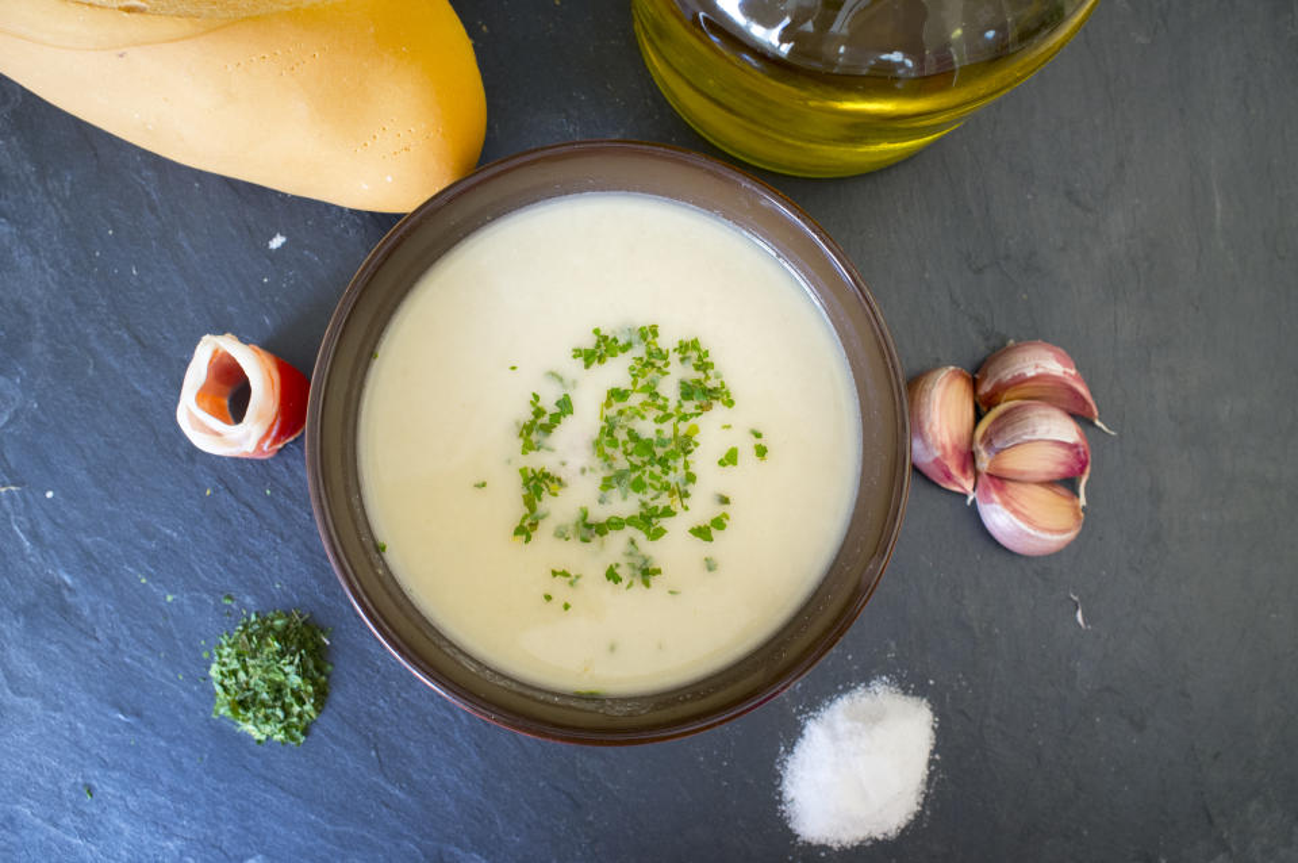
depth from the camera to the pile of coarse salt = 12 inches
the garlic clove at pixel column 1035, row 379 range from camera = 11 inches
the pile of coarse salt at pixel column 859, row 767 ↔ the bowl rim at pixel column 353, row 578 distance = 6 inches
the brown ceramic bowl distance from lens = 10 inches
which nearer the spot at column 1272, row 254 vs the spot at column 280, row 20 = The spot at column 280, row 20
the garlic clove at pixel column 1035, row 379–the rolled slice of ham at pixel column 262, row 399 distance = 8 inches
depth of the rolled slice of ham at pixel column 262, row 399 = 11 inches
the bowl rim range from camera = 10 inches
